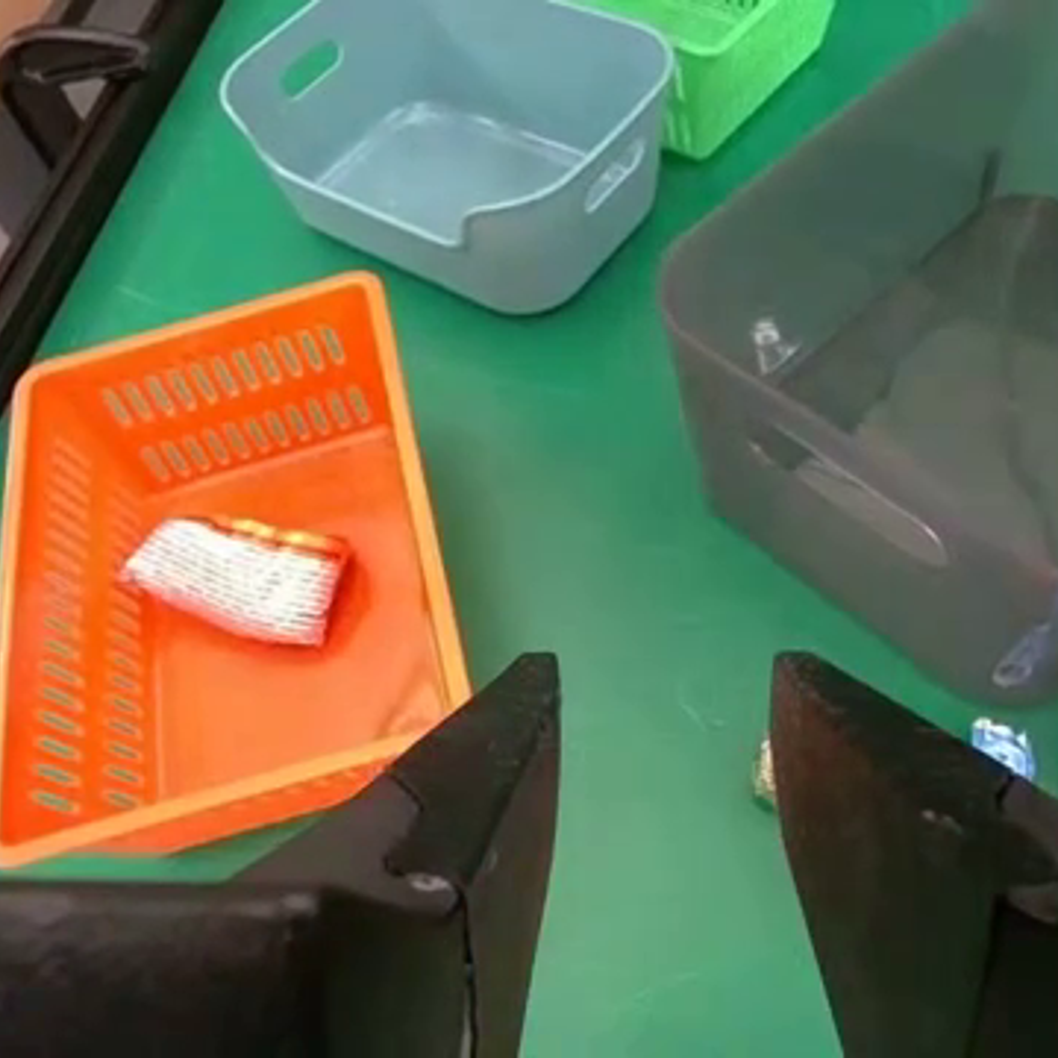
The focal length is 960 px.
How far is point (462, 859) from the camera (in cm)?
6.2
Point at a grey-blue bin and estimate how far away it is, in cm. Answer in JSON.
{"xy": [451, 119], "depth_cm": 40.6}
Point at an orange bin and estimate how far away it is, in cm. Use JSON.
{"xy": [180, 733], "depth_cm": 27.5}
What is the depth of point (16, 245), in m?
0.386
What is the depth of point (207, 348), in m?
0.287
